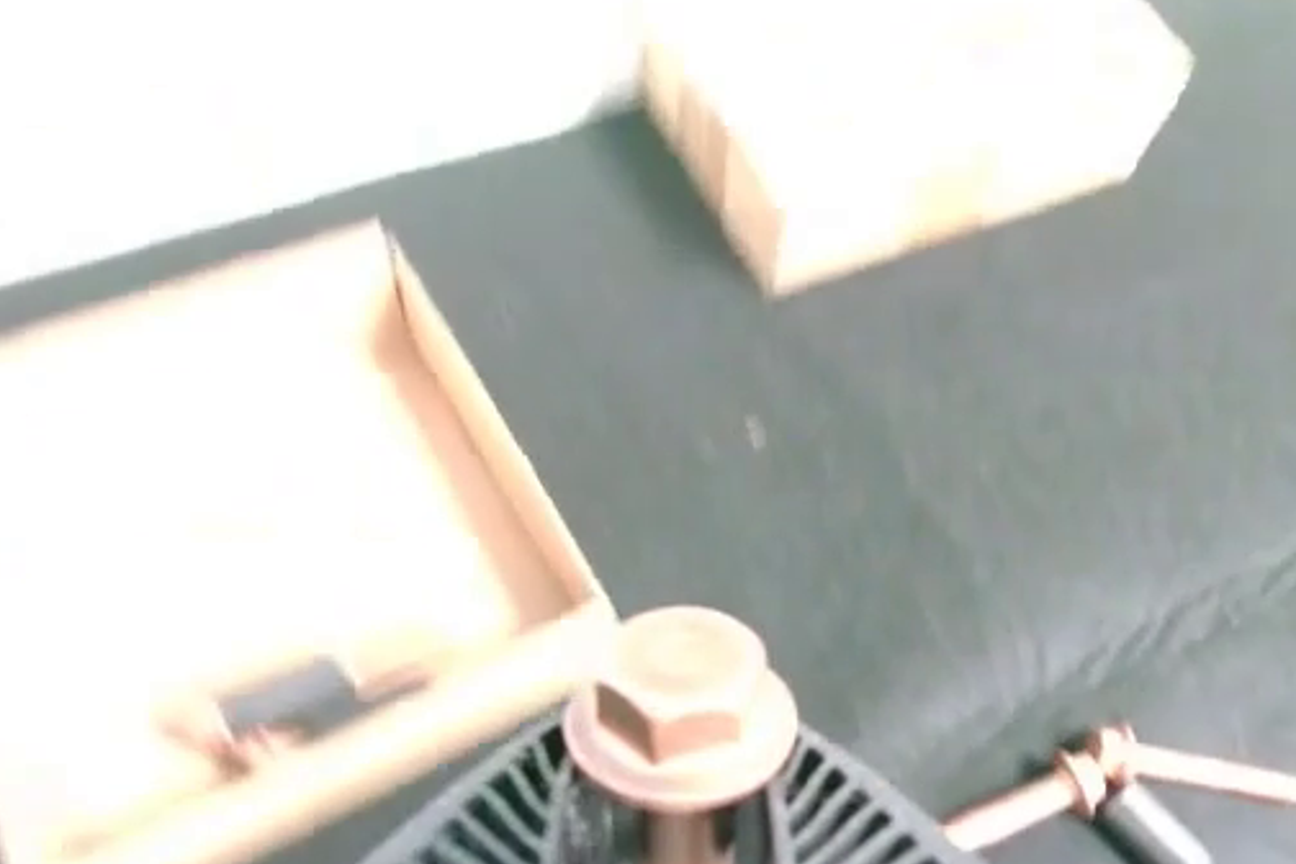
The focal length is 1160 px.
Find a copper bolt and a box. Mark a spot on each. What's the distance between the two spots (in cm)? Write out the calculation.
Copper bolt: at (685, 726), depth ≈ 10.8 cm
Box: at (862, 117), depth ≈ 51.2 cm
Gap in the image plane ≈ 21.5 cm
Depth gap = 51.2 - 10.8 = 40.4 cm
Distance = √(gap in the image plane² + depth gap²) = √(21.5² + 40.4²) = 45.8 cm
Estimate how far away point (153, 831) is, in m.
0.332
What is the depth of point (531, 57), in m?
0.493
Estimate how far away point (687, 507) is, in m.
0.417
